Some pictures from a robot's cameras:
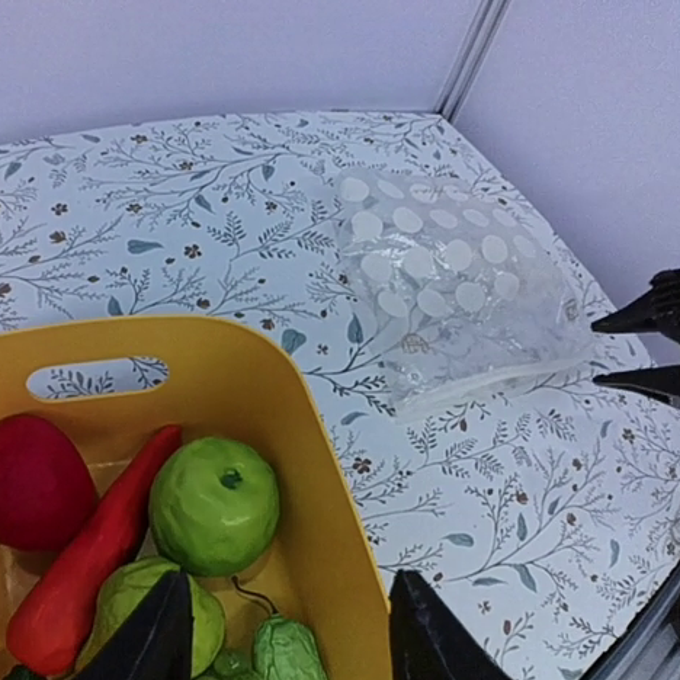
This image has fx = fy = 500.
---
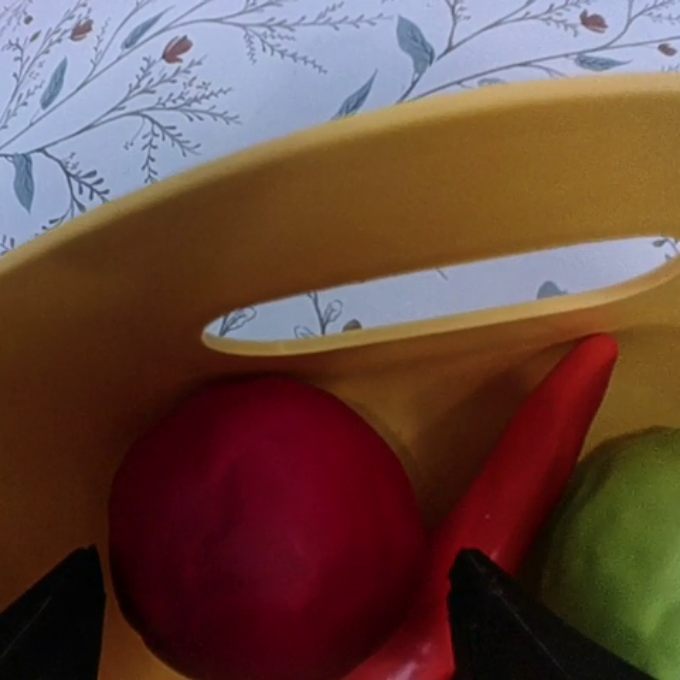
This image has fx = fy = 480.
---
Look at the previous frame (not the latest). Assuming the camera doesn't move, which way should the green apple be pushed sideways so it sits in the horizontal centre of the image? Right
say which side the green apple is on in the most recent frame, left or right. Right
